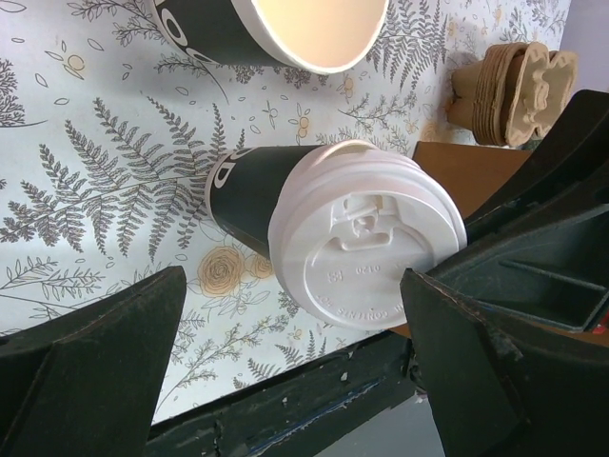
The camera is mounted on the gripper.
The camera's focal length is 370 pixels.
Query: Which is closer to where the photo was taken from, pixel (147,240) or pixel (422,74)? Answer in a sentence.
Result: Pixel (147,240) is in front.
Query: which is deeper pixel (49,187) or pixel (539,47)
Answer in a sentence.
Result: It would be pixel (539,47).
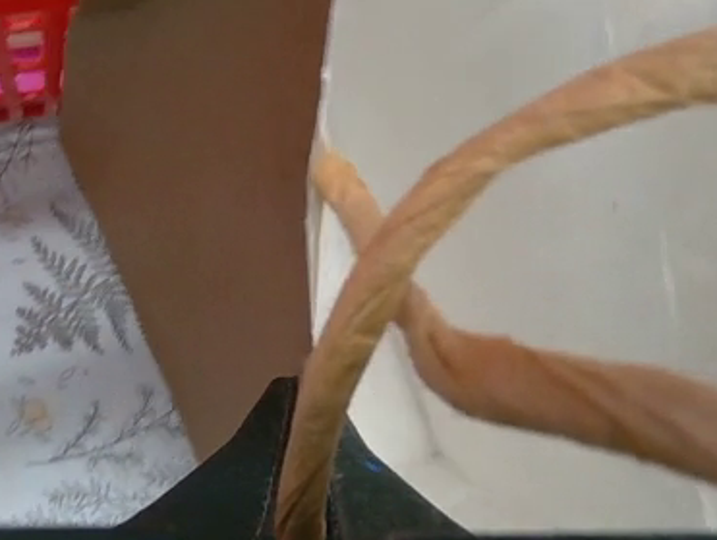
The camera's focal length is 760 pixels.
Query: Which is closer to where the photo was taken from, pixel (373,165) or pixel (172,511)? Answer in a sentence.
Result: Pixel (172,511) is in front.
